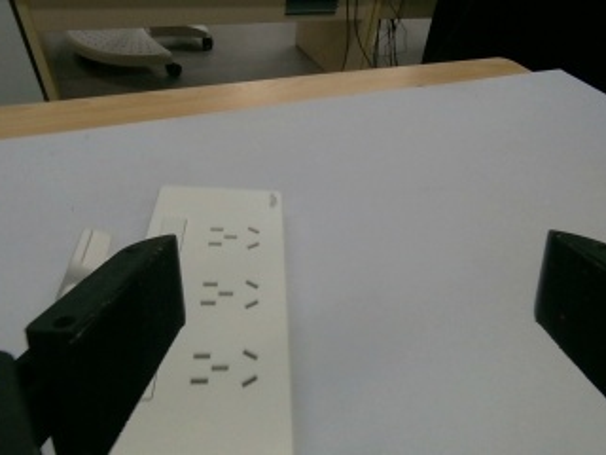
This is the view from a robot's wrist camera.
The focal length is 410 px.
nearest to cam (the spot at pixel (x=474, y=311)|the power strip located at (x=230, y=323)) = power strip located at (x=230, y=323)
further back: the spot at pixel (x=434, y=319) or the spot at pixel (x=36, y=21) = spot at pixel (x=36, y=21)
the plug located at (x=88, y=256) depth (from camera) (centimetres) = 22.6
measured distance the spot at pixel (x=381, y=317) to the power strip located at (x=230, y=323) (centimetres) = 9.9
